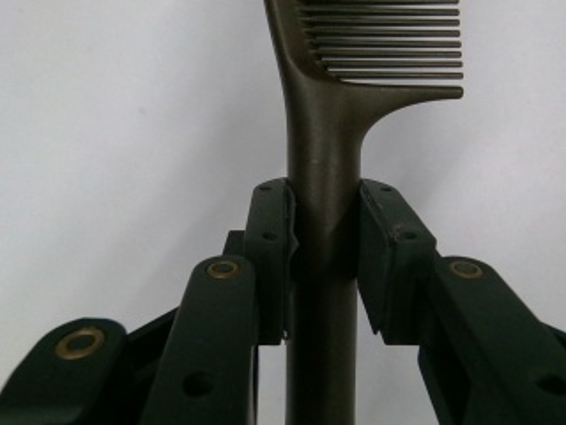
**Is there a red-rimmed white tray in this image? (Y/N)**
N

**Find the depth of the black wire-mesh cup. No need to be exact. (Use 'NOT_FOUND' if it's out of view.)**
NOT_FOUND

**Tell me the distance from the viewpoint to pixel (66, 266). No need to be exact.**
18 cm

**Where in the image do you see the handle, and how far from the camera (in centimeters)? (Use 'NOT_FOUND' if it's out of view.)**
(322, 220), 8 cm

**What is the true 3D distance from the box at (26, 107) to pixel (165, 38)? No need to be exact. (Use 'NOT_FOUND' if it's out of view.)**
NOT_FOUND

